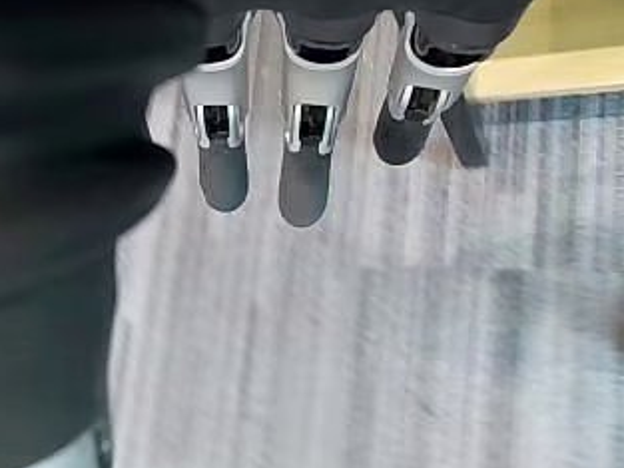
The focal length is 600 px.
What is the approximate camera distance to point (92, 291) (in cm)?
6.2

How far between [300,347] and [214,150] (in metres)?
0.523

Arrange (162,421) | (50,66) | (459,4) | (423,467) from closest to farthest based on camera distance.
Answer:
1. (50,66)
2. (459,4)
3. (423,467)
4. (162,421)

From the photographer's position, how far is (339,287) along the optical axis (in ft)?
2.140

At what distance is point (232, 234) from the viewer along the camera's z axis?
27.85 inches

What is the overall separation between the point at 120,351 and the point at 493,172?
487mm

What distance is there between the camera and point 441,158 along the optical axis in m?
0.636

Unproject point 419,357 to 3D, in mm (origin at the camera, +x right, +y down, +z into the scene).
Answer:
(107, 124, 615)

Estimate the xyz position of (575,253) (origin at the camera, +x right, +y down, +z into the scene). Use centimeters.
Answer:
(24.4, 1.9, 58.4)

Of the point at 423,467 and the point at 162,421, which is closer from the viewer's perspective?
the point at 423,467

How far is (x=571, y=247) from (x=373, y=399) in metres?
0.240

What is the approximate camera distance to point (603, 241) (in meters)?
0.579

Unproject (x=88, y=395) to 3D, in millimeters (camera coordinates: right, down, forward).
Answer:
(-25, 18, 65)

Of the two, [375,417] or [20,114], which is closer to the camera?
[20,114]

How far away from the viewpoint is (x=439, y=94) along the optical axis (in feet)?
0.486

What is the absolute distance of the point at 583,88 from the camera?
516 mm

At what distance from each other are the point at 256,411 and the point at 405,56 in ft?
1.919

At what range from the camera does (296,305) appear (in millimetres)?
666

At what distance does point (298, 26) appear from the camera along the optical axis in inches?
4.55

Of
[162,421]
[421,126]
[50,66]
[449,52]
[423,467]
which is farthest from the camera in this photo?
[162,421]

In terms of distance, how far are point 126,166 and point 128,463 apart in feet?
2.446

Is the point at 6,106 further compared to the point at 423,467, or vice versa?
the point at 423,467

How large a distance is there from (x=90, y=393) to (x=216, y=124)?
9.6 centimetres
